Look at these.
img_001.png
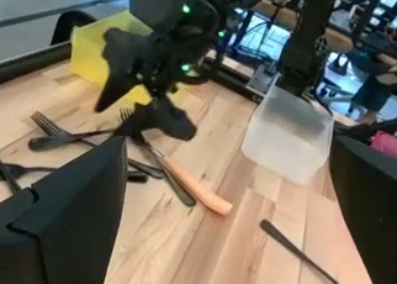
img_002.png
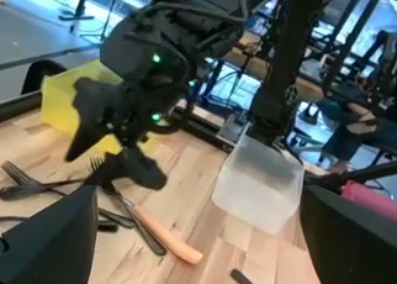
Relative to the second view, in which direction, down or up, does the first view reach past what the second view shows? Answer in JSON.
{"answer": "down"}

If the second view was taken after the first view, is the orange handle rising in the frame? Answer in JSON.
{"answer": "no"}

